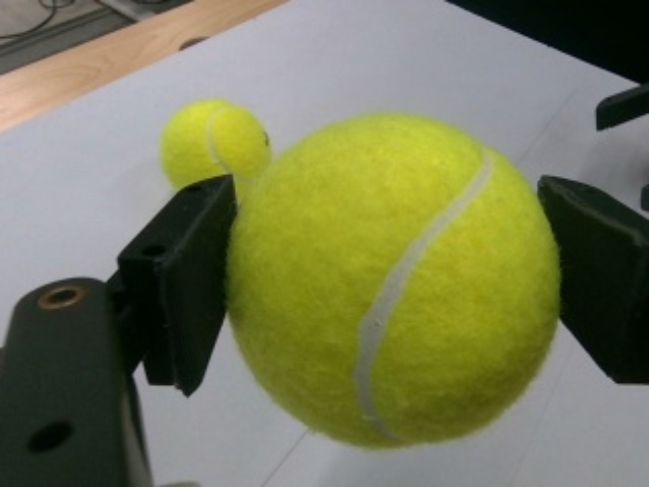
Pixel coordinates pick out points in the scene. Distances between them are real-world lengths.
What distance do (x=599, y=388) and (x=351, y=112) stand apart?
10.52 inches

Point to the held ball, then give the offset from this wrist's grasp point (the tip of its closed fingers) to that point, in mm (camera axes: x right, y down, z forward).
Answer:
(394, 279), offset (-1, 11, -34)

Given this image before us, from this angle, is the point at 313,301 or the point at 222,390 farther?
the point at 222,390

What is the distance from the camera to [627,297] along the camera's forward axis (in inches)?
2.99

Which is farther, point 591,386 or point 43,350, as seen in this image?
point 591,386

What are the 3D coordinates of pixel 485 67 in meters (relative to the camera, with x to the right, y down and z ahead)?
(0.162, -0.177, 0.430)

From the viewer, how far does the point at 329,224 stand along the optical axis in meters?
0.08

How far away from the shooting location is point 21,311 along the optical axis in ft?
0.24

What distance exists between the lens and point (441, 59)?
0.43m

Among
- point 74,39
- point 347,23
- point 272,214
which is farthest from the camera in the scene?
point 74,39

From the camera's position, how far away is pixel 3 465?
0.159ft

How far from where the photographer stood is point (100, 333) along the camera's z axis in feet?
0.22

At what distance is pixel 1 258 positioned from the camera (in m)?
0.27

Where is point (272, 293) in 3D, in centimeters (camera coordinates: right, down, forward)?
(-0.9, 0.9, 8.2)

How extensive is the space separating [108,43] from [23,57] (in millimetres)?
1477

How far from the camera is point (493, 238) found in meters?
0.07

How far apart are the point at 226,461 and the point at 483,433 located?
12.6cm

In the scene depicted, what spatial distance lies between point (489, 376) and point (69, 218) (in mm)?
285
